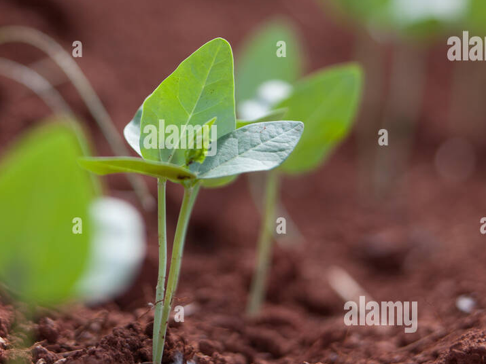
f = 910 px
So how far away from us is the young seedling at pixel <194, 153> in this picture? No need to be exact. 22 centimetres
